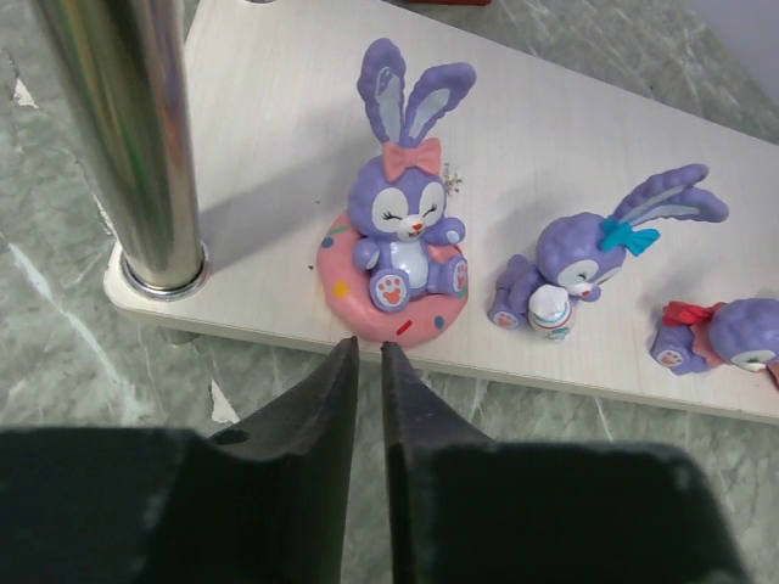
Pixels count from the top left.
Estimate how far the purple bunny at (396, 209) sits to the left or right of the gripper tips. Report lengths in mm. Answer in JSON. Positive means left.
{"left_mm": -8}
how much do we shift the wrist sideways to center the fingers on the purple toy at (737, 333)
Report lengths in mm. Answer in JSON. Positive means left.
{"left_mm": -151}
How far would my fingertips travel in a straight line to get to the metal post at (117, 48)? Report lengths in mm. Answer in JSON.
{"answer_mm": 100}
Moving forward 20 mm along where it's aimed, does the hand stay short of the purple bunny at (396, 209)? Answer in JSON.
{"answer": true}
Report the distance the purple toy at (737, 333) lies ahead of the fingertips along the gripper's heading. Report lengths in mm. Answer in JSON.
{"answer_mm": 33}
